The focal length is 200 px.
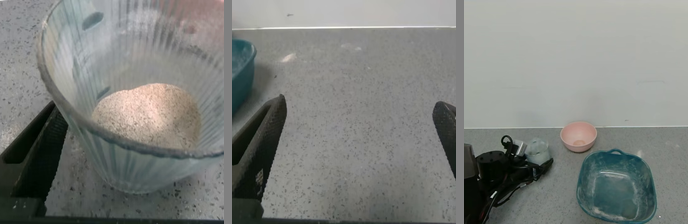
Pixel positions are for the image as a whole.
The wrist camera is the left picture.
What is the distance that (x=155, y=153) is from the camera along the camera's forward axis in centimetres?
4.8

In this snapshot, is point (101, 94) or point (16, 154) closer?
point (16, 154)

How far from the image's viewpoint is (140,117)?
0.540 ft

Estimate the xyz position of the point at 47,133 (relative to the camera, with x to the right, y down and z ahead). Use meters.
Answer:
(-0.028, 0.010, 0.092)

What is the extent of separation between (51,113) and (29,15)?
0.19 meters

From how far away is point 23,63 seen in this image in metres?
0.20

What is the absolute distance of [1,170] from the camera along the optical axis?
7.4 centimetres

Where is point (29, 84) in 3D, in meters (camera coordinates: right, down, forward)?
(-0.075, -0.025, 0.189)

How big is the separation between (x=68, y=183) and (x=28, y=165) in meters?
0.08

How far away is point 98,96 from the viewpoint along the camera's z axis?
0.16m

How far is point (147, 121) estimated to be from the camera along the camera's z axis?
16.3 cm

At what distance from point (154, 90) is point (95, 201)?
102 mm

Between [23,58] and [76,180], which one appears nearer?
[76,180]

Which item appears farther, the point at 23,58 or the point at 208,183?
the point at 23,58

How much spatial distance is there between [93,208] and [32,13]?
222 millimetres

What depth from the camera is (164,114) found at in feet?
0.55

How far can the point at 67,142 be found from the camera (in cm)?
16.0
